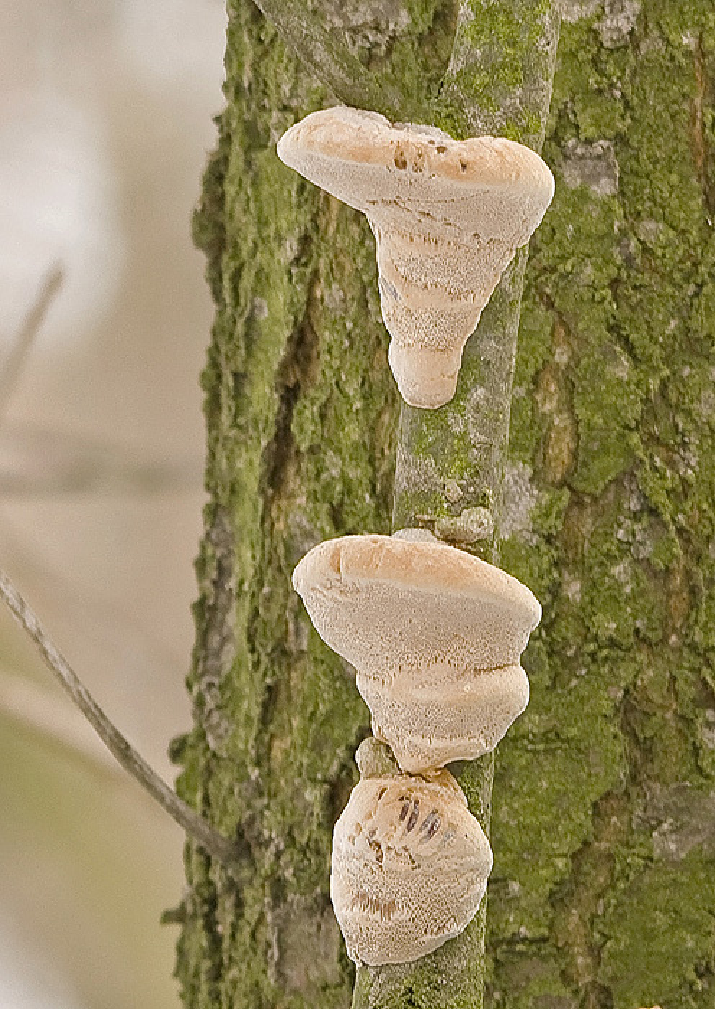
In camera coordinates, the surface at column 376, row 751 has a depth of 48.6cm.
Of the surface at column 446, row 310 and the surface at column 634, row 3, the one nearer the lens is the surface at column 446, row 310.
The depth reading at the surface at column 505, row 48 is 47.5cm.
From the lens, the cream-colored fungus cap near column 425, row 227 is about 45.0cm away.
